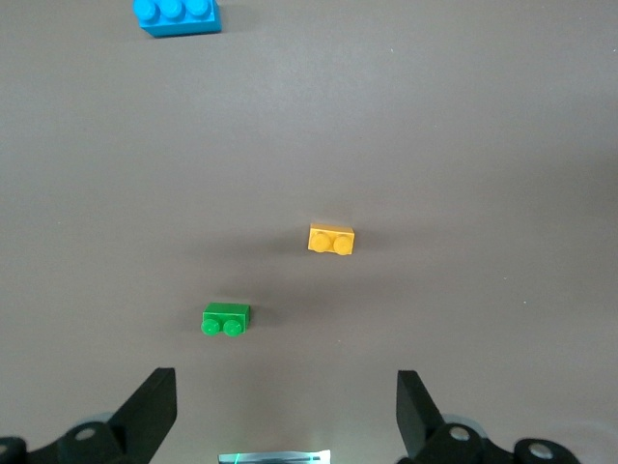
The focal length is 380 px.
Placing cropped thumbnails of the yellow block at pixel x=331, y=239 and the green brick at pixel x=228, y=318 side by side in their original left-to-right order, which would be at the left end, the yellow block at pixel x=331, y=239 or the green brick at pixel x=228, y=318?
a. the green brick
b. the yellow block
a
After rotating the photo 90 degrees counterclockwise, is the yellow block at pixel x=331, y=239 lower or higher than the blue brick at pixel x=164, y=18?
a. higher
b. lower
a
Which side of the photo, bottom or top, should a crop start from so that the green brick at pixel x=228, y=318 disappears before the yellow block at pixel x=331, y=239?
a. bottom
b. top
a
